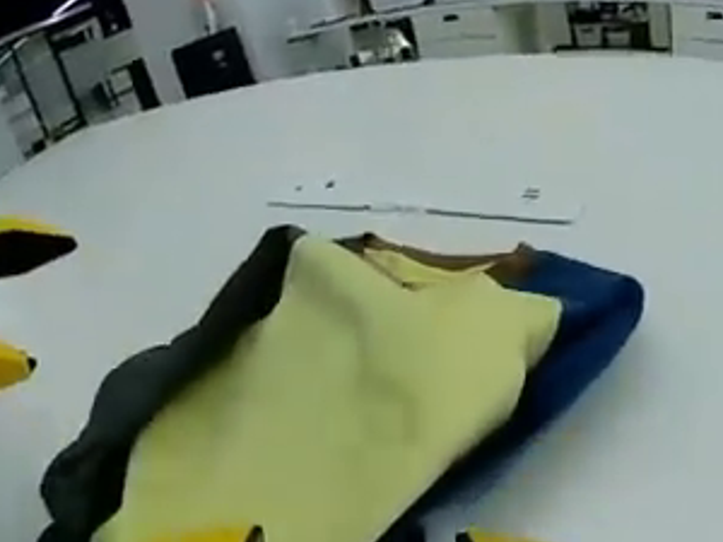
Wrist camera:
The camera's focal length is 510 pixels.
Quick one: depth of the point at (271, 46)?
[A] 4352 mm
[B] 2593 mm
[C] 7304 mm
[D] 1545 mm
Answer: B
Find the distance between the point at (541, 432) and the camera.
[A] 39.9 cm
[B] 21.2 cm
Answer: B
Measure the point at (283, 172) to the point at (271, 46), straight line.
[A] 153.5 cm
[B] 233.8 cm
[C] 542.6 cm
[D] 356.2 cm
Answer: B
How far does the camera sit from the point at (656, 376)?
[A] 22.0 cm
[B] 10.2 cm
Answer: A
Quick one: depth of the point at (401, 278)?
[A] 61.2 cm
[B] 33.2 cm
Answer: B
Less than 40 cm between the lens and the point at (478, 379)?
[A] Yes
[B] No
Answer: A
